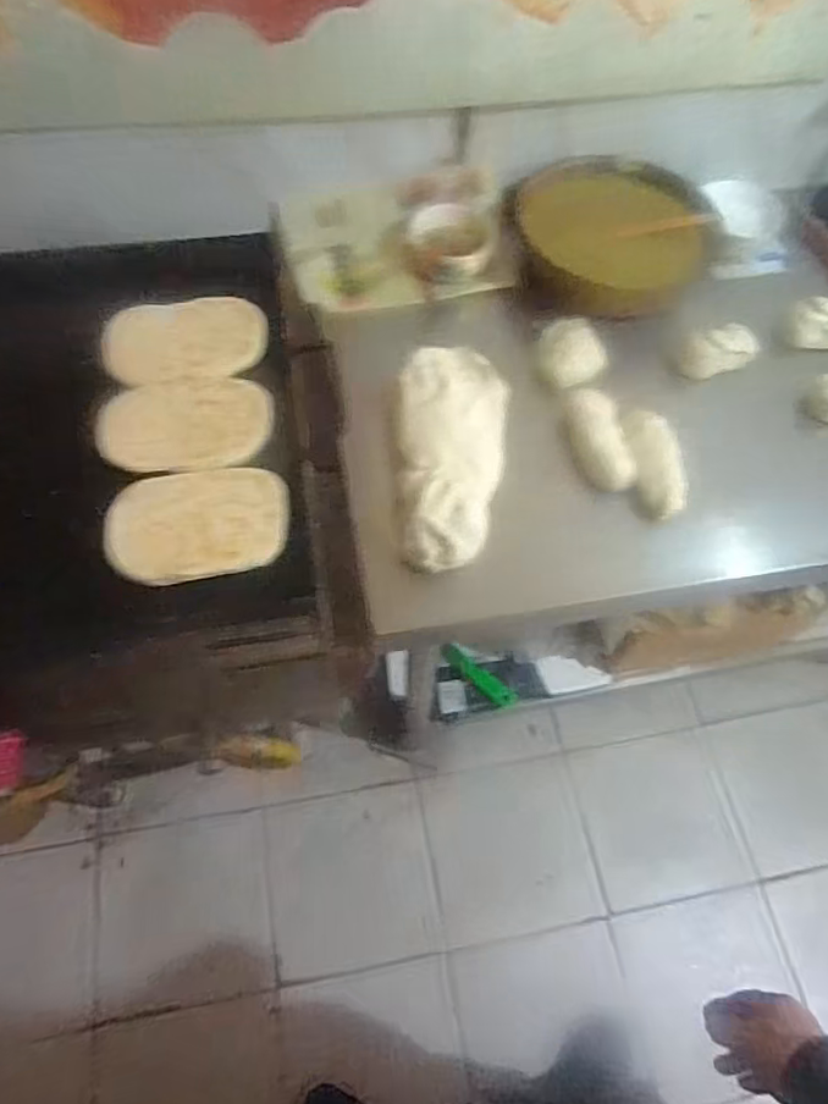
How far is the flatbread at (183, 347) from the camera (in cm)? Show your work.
Endpoints: (99, 348), (268, 332)
Real size ≈ 17.8 cm
Size in pixels = √((268 - 99)² + (348 - 332)²) = 170 px
Focal length ≈ 720 px
Distance from the camera = focal length × real size / size in pixels = 720 × 17.8 / 170 = 75.4 cm
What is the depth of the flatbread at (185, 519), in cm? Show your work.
Endpoints: (102, 538), (289, 517)
Real size ≈ 17.3 cm
Size in pixels = √((289 - 102)² + (538 - 517)²) = 188 px
Distance from the camera = focal length × real size / size in pixels = 720 × 17.3 / 188 = 66.3 cm
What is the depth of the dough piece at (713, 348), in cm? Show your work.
Endpoints: (675, 361), (757, 337)
Real size ≈ 10.2 cm
Size in pixels = √((757 - 675)² + (361 - 337)²) = 85 px
Distance from the camera = focal length × real size / size in pixels = 720 × 10.2 / 85 = 86.4 cm
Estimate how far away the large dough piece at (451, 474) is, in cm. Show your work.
Endpoints: (451, 347), (451, 570)
Real size ≈ 23.9 cm
Size in pixels = 570 - 347 = 223 px
Distance from the camera = focal length × real size / size in pixels = 720 × 23.9 / 223 = 77.2 cm
